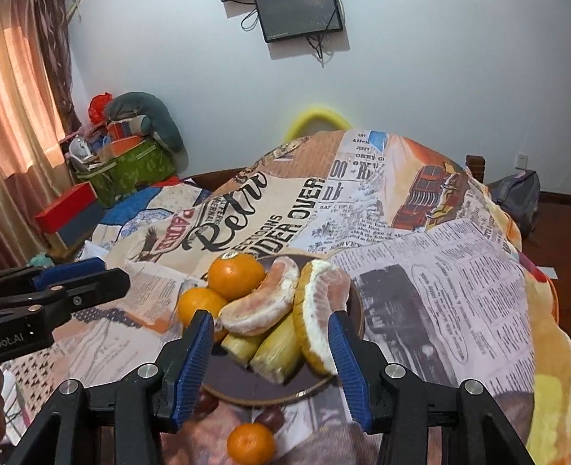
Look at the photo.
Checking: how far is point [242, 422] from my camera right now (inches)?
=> Maybe 7.7 inches.
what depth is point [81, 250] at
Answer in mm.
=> Somewhere near 897 millimetres.
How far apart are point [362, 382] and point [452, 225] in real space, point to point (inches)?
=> About 15.2 inches apart.
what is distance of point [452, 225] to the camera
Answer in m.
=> I'd estimate 0.374 metres.
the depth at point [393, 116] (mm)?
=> The depth is 1318 millimetres.
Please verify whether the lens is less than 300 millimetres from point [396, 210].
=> no
